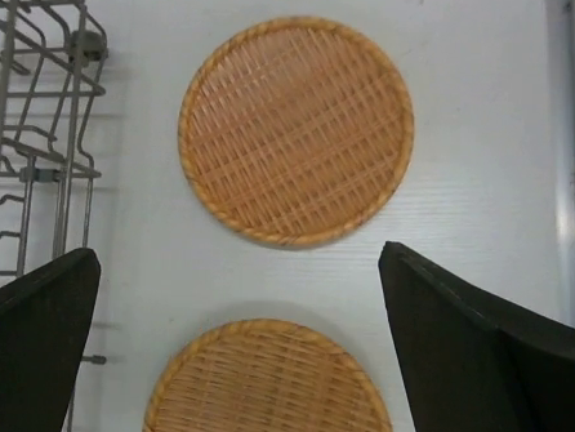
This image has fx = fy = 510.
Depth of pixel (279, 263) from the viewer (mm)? 394
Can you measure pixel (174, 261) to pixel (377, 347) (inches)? 6.6
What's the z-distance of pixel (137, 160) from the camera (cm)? 41.4
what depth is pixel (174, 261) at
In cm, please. 40.2
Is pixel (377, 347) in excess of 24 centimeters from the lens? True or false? true
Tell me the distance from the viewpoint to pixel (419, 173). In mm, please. 391
